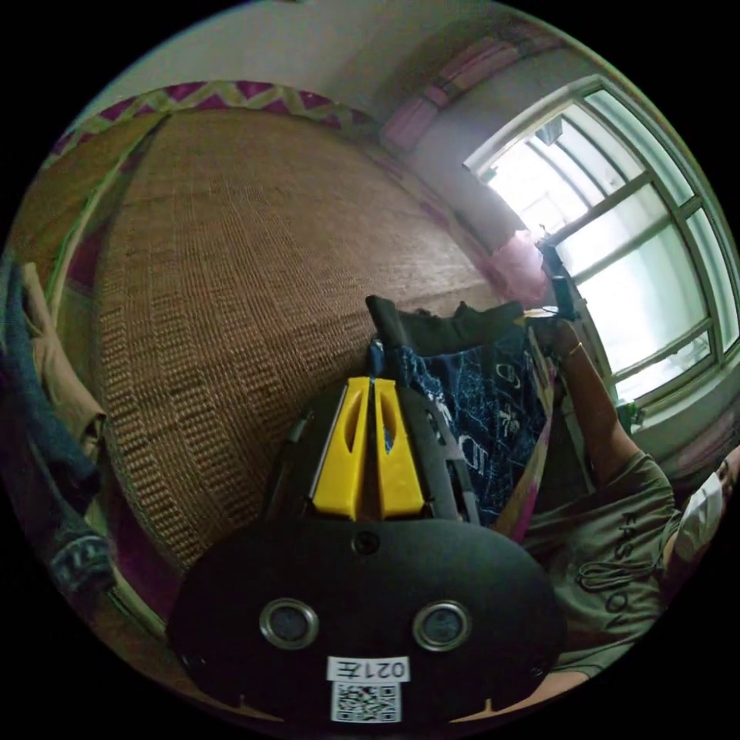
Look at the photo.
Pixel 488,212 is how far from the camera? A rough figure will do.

Roughly 1.3 meters.

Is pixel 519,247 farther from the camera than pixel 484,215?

No

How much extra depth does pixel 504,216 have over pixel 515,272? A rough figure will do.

Just about 0.2 meters.

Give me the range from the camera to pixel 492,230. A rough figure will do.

Depth: 1.3 meters.

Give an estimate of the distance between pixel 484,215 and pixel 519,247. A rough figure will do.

It comes to 0.6 meters.

